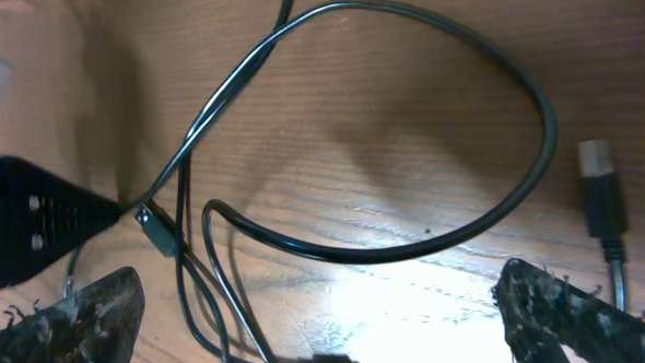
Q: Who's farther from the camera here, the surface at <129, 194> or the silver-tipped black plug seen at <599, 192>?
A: The surface at <129, 194>, I'd say.
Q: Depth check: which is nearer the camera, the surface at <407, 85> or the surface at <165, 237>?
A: That's the surface at <407, 85>.
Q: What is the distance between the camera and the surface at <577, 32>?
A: 13.2cm or so.
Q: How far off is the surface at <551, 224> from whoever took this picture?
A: Around 13.7cm.
